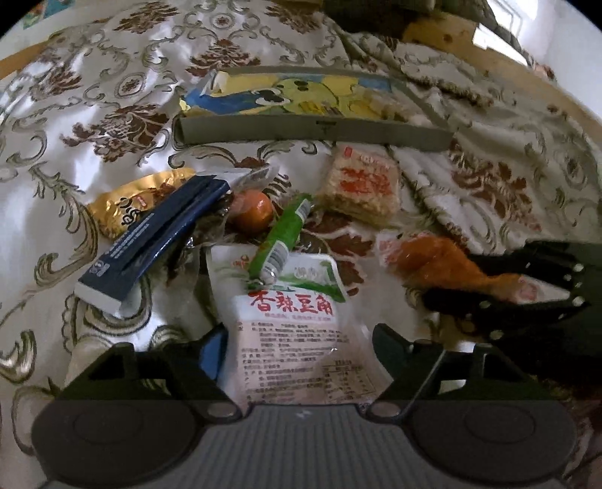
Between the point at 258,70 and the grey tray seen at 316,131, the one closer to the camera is the grey tray seen at 316,131.
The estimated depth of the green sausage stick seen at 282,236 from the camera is 177 mm.
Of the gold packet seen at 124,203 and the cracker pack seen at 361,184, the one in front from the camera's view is the gold packet.
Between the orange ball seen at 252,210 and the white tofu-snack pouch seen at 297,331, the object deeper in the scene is the orange ball.
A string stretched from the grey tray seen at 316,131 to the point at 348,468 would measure 322 mm.
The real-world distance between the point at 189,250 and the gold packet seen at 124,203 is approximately 73 mm.
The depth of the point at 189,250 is 172 mm.
